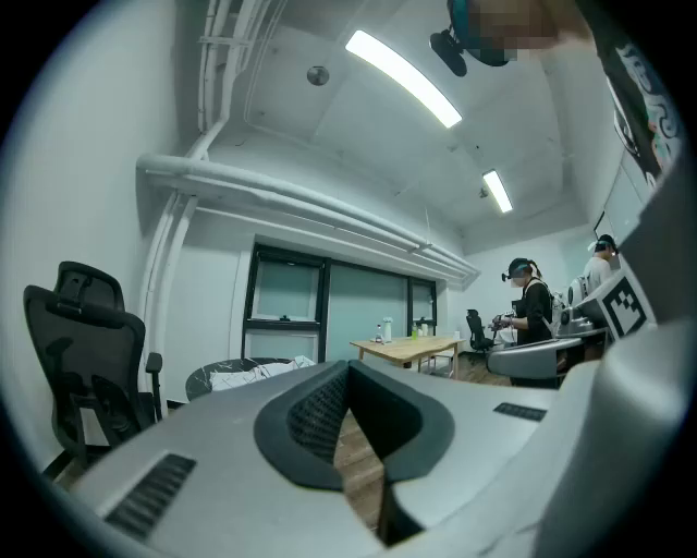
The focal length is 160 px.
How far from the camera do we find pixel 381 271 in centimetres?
261.3

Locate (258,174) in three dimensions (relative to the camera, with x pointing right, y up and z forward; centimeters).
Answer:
(-64.9, 75.1, 102.1)

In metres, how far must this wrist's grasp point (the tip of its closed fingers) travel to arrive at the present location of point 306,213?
1.517

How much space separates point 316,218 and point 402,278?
199.3 cm

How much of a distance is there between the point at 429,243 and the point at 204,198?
8.371 ft

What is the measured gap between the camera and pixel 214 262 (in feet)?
4.021

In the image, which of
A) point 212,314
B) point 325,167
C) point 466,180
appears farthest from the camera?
point 466,180

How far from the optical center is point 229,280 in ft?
4.192

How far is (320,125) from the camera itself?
5.161ft

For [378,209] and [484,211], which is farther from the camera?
[484,211]

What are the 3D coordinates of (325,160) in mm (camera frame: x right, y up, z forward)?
(-278, 1508, 1882)

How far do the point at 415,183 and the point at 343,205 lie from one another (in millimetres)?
1678

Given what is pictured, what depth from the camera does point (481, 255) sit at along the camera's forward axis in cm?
334.9

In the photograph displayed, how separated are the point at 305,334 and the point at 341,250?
1.088 metres

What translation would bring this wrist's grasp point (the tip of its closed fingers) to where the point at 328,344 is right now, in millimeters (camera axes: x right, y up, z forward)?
(-236, -815, 1869)

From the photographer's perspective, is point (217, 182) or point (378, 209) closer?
point (217, 182)

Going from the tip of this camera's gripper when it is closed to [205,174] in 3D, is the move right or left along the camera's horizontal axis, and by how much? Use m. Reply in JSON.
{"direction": "left", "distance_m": 1.013}

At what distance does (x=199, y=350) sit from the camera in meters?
1.044

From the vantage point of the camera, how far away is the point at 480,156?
165.4 centimetres

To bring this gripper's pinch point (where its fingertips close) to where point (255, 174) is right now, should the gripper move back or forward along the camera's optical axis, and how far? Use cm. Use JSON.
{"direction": "forward", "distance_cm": 89.9}

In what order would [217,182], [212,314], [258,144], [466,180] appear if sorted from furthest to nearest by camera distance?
[466,180], [258,144], [212,314], [217,182]

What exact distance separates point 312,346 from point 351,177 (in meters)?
2.281

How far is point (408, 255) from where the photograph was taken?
2.493 m

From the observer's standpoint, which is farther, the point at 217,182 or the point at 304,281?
the point at 304,281

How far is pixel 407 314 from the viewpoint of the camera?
278.0 centimetres

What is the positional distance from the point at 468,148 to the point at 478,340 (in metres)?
3.292

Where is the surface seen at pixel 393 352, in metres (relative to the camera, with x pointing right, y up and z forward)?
(0.418, -0.677, 1.350)
